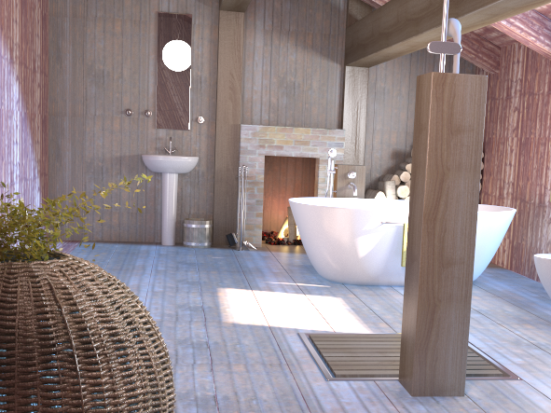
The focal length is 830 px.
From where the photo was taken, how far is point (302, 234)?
6.86 meters

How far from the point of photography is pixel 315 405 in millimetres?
3594

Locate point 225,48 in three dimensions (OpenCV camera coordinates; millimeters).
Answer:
(-520, -1646, 8833)

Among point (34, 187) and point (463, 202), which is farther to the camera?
point (34, 187)

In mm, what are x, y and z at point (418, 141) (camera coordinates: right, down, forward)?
(662, -302, 3822)

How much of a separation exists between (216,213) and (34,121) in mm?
2071

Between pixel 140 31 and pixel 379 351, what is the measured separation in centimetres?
537

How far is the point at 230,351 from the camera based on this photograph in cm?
447

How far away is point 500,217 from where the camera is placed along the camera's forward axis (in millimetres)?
6726

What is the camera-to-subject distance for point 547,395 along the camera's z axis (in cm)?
383

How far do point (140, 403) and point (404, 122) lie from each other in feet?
23.7

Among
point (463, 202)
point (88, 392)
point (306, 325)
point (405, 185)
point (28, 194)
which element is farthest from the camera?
point (405, 185)

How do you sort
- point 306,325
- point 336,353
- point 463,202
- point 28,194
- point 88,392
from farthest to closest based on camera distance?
point 28,194 > point 306,325 > point 336,353 > point 463,202 > point 88,392

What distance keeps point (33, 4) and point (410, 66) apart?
3946mm

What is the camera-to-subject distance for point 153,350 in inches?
99.5

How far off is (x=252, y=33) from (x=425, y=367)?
5.87 m

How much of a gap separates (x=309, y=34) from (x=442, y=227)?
567cm

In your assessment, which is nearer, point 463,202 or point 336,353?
point 463,202

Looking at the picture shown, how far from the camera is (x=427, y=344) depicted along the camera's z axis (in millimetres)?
3740

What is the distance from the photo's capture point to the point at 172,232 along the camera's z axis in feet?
28.8

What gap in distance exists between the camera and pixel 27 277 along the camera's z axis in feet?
7.86

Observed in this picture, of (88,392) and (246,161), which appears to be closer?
(88,392)

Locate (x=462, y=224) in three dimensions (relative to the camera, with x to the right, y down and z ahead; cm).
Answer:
(85, 8, 371)
